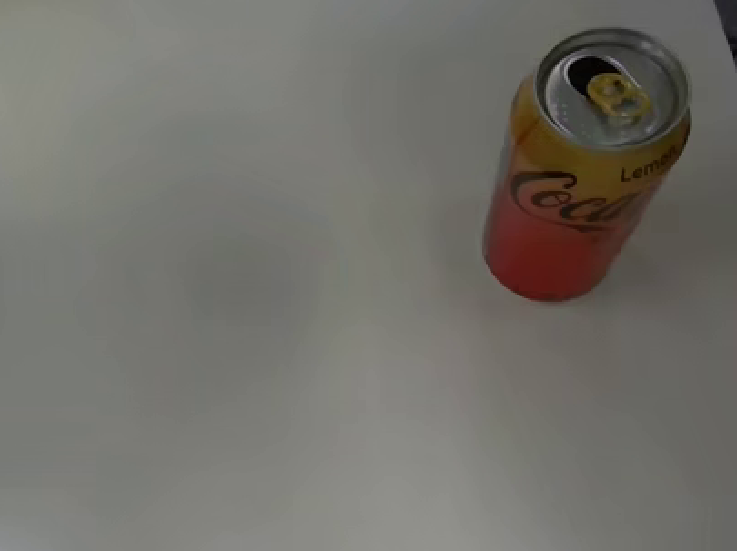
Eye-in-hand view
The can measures 64 millimeters across.
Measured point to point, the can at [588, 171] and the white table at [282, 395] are 177 millimeters apart.
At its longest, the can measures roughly 128 millimeters.
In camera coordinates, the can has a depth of 259 millimeters.
